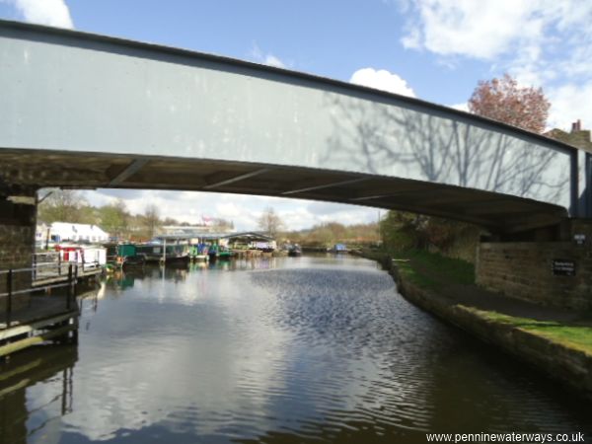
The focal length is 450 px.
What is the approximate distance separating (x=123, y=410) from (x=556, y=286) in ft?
37.5

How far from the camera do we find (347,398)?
7953mm

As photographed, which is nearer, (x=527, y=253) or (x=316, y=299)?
(x=527, y=253)

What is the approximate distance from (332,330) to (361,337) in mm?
1286

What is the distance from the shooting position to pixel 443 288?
1912cm

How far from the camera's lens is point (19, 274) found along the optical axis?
33.2 feet

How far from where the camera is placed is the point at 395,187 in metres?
11.9

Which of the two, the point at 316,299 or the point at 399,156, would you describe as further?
the point at 316,299

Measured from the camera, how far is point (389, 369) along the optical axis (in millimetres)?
9797

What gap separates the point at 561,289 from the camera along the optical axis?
12.4m

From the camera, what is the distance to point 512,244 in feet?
50.7

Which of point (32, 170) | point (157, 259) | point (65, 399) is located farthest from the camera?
point (157, 259)

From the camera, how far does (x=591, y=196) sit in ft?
40.5

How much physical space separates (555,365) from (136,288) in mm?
21263

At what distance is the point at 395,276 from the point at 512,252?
58.1 feet

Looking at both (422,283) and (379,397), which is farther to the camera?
(422,283)

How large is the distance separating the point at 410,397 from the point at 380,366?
79.4 inches

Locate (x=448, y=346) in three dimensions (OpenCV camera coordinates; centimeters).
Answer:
(401, 328, 1180)

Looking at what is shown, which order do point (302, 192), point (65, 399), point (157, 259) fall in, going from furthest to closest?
point (157, 259) > point (302, 192) > point (65, 399)

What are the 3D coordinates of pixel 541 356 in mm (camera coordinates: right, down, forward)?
(4858, 2669, 8898)

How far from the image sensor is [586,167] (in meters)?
12.3

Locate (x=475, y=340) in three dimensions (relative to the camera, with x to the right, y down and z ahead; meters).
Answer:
(4.89, 3.25, 12.27)

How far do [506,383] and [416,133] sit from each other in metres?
5.35
